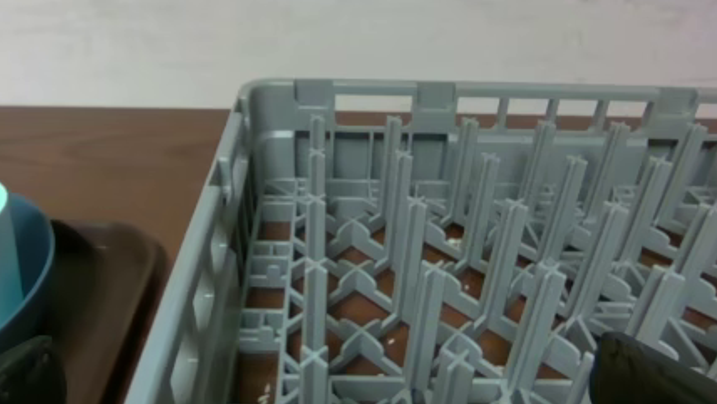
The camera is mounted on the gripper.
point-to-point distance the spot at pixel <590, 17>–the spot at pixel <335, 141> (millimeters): 328
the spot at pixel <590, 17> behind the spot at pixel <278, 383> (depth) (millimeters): 288
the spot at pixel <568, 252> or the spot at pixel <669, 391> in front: spot at pixel <669, 391>
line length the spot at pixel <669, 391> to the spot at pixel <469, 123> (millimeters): 341
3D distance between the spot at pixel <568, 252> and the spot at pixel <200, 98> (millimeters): 410
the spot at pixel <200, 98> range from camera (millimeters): 595
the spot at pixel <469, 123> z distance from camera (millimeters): 408
